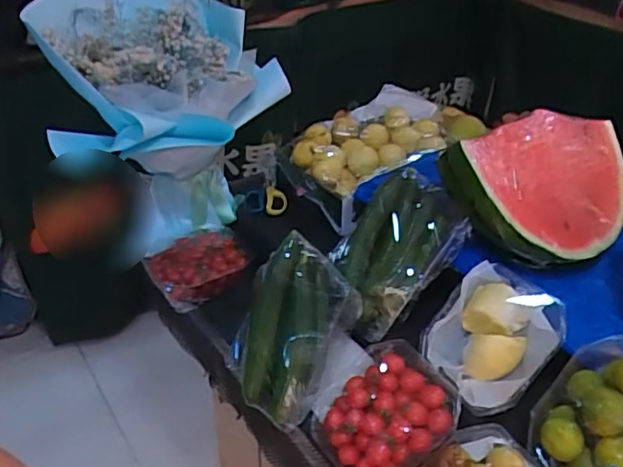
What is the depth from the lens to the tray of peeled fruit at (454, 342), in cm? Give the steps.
Edges: (541, 289), (458, 393)
Physical size across the view ≈ 15.7 cm
Apparent size = sqrt((541 - 458)^2 + (393 - 289)^2) = 133 px
Focal length ≈ 590 px
Depth = focal length * physical size / apparent size = 590 * 15.7 / 133 = 69.6 cm
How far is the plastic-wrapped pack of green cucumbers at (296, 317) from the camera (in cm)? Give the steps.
Edges: (326, 257), (249, 406)
Physical size across the view ≈ 21.5 cm
Apparent size = sqrt((326 - 249)^2 + (406 - 257)^2) = 168 px
Depth = focal length * physical size / apparent size = 590 * 21.5 / 168 = 75.5 cm
